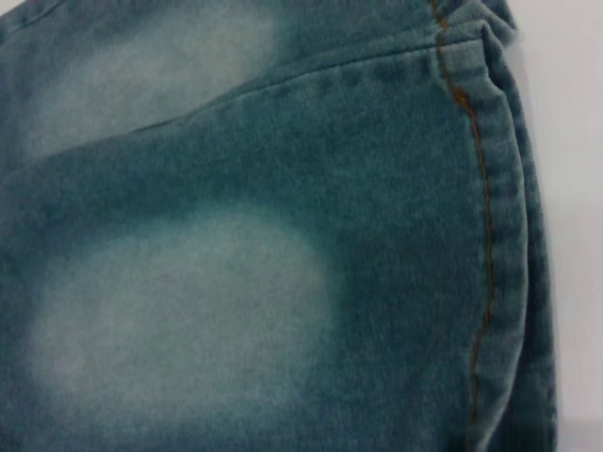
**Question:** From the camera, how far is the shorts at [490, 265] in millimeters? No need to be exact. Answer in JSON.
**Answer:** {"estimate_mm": 211}

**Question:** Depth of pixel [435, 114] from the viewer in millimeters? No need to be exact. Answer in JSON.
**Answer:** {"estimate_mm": 233}

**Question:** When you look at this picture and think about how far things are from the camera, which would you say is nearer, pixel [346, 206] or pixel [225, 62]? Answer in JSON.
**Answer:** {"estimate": "pixel [346, 206]"}

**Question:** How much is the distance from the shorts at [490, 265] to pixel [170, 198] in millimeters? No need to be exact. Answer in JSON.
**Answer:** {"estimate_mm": 154}

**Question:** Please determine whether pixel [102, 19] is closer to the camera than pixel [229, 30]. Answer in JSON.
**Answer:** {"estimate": false}

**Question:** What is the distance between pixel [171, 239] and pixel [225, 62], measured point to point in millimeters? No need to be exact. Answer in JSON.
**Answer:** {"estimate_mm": 94}

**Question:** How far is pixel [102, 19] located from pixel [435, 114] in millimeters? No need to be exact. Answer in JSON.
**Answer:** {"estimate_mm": 227}

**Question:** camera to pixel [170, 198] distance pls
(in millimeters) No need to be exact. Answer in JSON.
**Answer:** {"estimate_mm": 280}

